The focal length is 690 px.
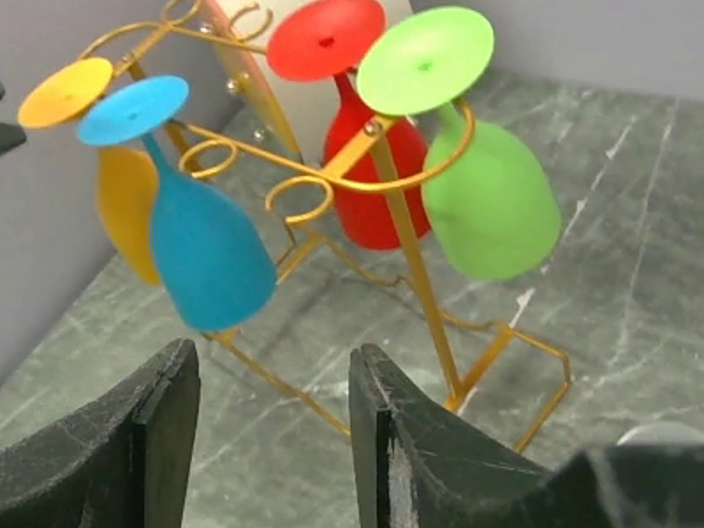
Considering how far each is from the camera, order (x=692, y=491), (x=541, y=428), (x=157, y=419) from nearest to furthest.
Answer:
1. (x=692, y=491)
2. (x=157, y=419)
3. (x=541, y=428)

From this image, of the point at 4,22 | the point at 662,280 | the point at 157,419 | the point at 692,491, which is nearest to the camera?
the point at 692,491

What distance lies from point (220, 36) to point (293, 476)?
0.442 metres

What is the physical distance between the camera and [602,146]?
29.20 inches

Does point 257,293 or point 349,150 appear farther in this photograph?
point 257,293

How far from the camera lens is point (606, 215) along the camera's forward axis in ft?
2.265

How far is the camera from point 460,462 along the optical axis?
0.084 meters

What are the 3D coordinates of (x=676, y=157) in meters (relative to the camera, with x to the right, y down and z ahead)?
(0.319, -0.105, 0.706)

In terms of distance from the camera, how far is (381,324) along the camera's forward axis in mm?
693

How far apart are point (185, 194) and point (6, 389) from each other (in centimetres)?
49.5

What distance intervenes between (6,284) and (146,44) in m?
0.456

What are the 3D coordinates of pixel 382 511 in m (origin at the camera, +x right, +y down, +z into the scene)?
(0.004, 0.034, 0.094)

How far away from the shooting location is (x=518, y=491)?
0.226ft

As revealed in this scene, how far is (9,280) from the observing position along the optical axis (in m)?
0.812

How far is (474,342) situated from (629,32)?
0.358m

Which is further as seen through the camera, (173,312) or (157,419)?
(173,312)

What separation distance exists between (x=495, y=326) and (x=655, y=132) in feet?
0.898

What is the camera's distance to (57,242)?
85.1cm

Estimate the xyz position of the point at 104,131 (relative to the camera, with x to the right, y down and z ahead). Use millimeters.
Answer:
(-152, -81, 415)

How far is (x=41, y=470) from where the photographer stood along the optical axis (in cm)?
7.7

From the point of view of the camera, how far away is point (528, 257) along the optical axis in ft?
1.523

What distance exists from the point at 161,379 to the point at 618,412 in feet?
1.735

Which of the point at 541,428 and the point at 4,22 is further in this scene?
the point at 4,22
